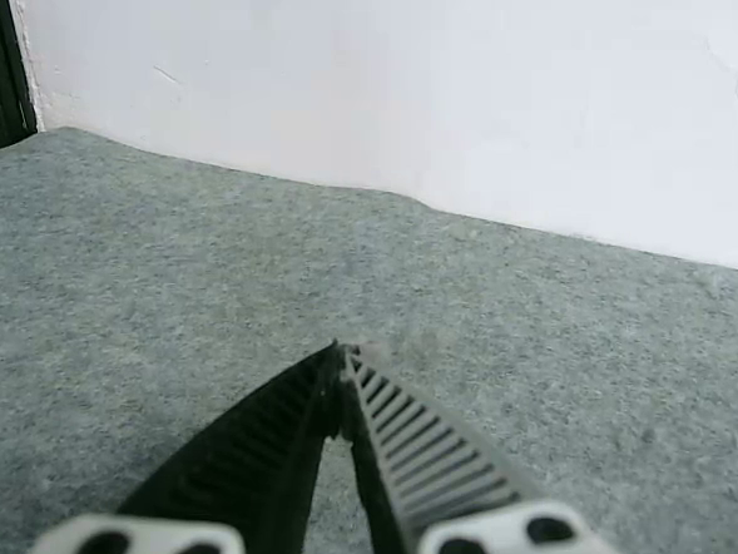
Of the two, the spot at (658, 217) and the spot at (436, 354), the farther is the spot at (658, 217).
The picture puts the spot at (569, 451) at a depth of 26.3 centimeters.
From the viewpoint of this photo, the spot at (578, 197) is 42.7 centimeters away.
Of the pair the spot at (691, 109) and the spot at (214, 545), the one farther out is the spot at (691, 109).
